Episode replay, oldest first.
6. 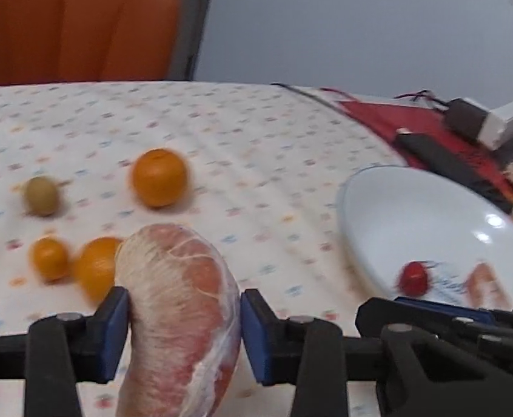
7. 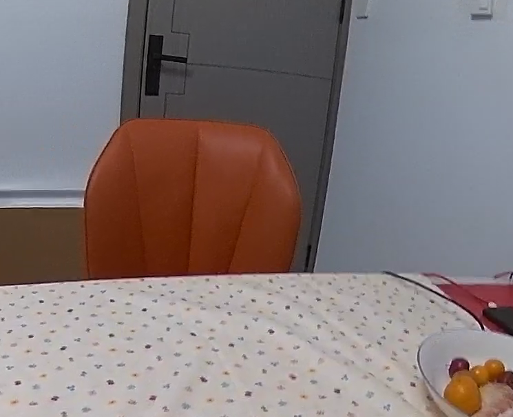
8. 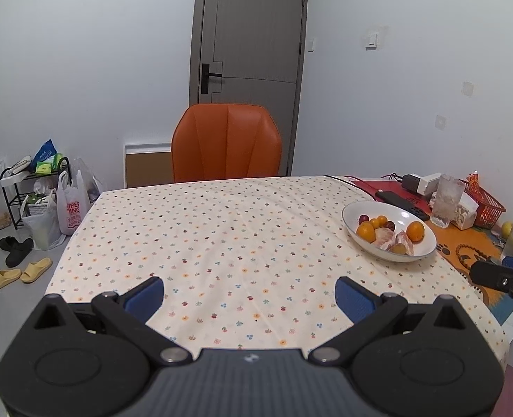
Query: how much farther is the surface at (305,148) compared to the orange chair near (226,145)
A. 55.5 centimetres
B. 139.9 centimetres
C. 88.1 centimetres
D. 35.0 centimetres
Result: C.
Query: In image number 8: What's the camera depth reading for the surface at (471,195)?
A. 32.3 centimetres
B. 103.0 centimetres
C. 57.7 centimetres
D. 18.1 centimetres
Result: C.
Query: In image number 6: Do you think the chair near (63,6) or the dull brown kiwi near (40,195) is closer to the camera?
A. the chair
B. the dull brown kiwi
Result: B.
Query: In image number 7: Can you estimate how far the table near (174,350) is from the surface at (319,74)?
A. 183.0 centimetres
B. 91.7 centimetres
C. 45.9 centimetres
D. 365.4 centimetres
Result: A.
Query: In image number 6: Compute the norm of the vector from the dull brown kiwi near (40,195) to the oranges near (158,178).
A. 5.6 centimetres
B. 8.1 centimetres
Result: B.
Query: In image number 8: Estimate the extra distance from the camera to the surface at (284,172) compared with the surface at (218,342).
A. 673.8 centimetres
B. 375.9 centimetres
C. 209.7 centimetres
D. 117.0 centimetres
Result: C.
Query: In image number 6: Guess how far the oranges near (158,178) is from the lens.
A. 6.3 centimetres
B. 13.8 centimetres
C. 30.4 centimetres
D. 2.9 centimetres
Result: C.
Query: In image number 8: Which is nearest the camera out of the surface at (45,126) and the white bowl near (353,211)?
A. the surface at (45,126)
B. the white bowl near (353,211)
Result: B.
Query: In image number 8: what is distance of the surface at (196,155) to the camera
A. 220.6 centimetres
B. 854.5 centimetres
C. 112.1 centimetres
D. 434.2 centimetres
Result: C.
